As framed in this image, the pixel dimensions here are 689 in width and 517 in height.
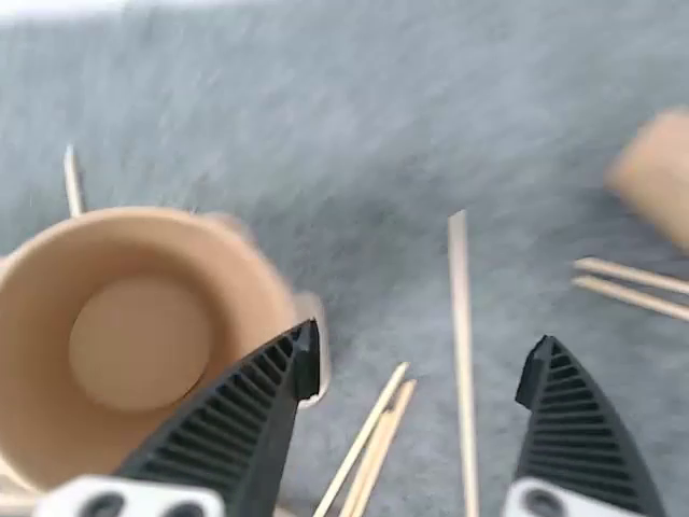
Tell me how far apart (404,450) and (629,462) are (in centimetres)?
23.4

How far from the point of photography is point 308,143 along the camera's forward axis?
0.35m

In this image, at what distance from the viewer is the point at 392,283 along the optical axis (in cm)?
32.5

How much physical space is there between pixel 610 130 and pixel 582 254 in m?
0.09

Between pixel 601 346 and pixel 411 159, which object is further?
pixel 411 159

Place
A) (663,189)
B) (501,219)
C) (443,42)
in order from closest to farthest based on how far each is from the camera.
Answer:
(663,189) → (501,219) → (443,42)

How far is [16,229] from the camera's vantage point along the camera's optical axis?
0.37 meters

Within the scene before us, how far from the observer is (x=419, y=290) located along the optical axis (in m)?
0.32

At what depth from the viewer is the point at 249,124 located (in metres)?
0.36

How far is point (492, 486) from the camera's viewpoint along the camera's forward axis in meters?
0.29

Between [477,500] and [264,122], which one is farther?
[264,122]

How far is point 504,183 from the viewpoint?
331 millimetres

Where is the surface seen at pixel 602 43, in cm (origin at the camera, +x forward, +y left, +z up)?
(34.5, -17.5, 15.3)

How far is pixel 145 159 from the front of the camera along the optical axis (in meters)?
0.37

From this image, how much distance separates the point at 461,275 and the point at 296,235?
117 millimetres

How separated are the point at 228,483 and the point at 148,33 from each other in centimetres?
40.7

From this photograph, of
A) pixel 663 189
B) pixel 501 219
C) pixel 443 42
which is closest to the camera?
pixel 663 189

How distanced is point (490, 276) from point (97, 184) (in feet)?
0.98

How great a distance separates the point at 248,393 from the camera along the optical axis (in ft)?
0.34

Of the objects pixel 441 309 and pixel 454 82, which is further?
pixel 454 82

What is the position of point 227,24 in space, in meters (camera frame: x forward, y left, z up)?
(0.386, 0.101, 0.186)

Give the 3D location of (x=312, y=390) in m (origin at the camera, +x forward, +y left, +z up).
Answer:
(0.124, 0.011, -0.034)

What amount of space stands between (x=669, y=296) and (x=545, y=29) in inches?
8.02
